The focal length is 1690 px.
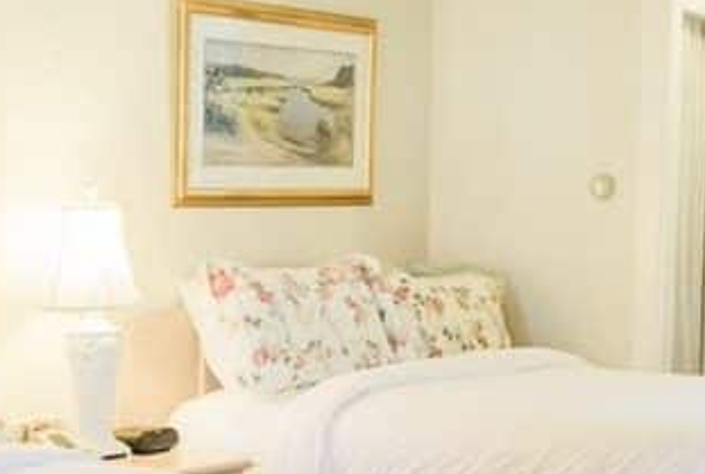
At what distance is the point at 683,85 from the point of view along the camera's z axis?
238 inches

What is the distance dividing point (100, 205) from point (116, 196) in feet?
1.05

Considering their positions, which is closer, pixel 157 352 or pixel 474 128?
pixel 157 352

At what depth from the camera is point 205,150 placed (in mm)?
5381

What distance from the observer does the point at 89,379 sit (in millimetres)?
4498

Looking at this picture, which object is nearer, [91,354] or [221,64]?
[91,354]

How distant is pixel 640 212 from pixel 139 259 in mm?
1794

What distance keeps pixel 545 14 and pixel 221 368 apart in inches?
76.3

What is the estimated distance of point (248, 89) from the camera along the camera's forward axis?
5523mm

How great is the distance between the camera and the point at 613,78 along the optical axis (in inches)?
236

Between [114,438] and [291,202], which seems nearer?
[114,438]

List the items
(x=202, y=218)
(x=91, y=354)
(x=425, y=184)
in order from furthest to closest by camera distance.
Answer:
(x=425, y=184), (x=202, y=218), (x=91, y=354)

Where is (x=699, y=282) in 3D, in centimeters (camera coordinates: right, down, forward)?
(131, 17, 636)

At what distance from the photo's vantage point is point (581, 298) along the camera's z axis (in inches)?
240

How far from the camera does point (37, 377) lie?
15.6 feet

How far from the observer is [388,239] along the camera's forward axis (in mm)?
6188

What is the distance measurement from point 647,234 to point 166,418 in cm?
181

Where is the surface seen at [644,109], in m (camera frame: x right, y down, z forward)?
(1.01, -0.44, 5.84)

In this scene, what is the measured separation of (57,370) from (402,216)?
5.99ft

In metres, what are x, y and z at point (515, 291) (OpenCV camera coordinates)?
(0.60, 0.20, 6.24)

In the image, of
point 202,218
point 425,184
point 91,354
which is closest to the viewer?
point 91,354

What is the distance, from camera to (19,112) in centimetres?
474

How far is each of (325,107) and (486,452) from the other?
1858mm
